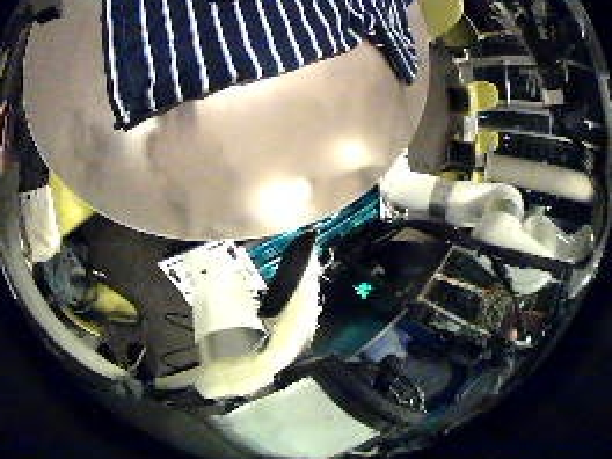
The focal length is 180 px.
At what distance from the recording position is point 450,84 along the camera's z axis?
162.1cm

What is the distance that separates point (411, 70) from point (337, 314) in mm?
499

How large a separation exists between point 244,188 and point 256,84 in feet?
0.392

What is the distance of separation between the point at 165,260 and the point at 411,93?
556mm

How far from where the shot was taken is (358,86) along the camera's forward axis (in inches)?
7.71

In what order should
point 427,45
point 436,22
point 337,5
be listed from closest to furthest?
point 337,5, point 427,45, point 436,22

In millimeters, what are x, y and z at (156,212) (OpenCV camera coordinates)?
(-159, -3, 156)

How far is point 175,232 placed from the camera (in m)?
0.177

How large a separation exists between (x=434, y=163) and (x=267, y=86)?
2.668m

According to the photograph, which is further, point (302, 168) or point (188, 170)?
point (302, 168)

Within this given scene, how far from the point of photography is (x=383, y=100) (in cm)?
23.1

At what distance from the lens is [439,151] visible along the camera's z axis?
6.433 feet

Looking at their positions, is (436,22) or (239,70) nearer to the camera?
(239,70)

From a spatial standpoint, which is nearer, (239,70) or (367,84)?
(239,70)

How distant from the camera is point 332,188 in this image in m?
0.256

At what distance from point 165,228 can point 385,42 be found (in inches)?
16.66

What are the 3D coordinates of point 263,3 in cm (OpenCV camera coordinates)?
(-4.9, -23.7, 7.7)

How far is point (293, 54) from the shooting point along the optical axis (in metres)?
0.130

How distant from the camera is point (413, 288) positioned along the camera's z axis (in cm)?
31.1

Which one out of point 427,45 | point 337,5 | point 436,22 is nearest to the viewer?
point 337,5

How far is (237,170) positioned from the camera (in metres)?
0.177

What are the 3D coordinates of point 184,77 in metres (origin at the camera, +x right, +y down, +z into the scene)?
(-0.113, -0.122, 0.093)

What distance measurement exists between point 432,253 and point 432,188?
0.146m
